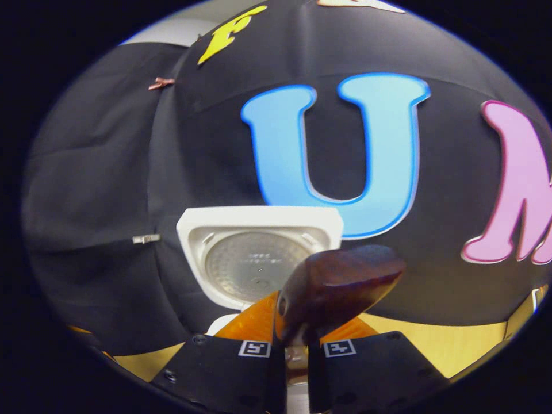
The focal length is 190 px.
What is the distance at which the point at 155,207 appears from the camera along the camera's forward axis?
0.51 metres

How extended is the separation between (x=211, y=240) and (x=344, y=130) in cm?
25.4

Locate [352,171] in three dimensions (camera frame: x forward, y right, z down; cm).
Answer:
(24.4, 10.9, -5.8)

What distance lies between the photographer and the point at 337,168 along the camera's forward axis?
0.26 meters

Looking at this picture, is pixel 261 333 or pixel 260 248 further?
pixel 260 248

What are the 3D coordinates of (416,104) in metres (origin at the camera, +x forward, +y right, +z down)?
(0.147, 0.172, -0.151)

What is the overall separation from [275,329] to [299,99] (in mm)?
303

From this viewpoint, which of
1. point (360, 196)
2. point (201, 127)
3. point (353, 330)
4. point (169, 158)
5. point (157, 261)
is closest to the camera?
point (353, 330)

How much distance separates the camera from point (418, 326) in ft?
0.96

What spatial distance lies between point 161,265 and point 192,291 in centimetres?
16.4

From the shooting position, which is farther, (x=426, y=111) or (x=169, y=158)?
(x=169, y=158)

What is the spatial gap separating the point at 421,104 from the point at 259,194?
31.9 cm

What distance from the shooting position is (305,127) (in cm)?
26.0

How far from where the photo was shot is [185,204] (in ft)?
1.50

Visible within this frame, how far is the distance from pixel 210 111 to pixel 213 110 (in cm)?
1.0

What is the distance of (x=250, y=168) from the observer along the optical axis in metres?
0.33

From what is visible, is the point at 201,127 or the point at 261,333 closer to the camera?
the point at 261,333

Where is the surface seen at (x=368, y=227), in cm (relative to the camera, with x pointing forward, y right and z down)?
(25.7, 14.2, 3.5)

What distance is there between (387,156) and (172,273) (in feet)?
2.43

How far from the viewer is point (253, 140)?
30.4 centimetres

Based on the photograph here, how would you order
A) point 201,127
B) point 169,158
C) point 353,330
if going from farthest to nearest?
point 169,158
point 201,127
point 353,330

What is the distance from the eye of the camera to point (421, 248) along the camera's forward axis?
22.2 cm

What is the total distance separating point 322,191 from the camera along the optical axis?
290mm
